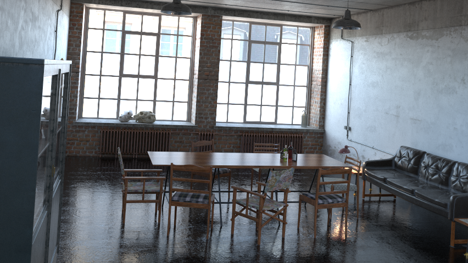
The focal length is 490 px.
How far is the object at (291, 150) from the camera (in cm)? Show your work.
Edges: (290, 143), (290, 160)
True size ≈ 28.1 cm
Apparent size = 160 − 143 = 17 px
Distance = focal length × true size / apparent size = 490 × 28.1 / 17 = 809.9 cm
